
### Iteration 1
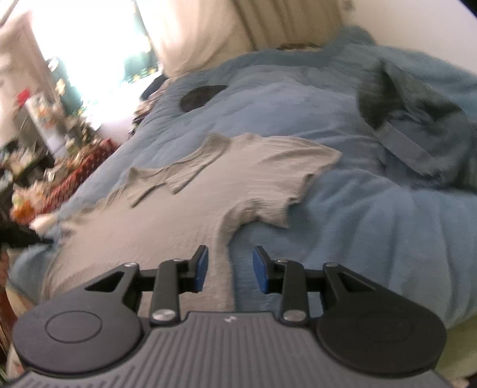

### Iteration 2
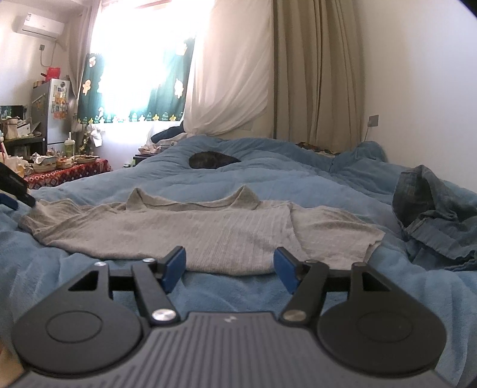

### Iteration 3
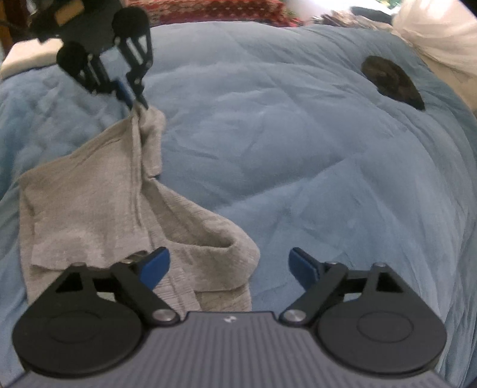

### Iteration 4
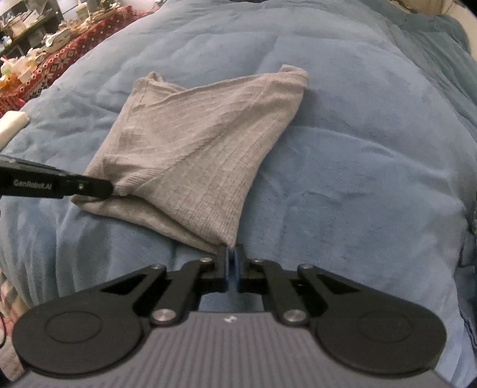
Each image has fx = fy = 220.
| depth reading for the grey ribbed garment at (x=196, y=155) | 20cm |
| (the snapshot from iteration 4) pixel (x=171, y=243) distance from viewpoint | 18cm |
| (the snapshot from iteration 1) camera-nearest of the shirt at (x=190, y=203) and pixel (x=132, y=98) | the shirt at (x=190, y=203) |
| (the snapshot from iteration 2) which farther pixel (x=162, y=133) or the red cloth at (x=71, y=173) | pixel (x=162, y=133) |
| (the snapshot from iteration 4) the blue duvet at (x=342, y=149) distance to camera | 20cm |
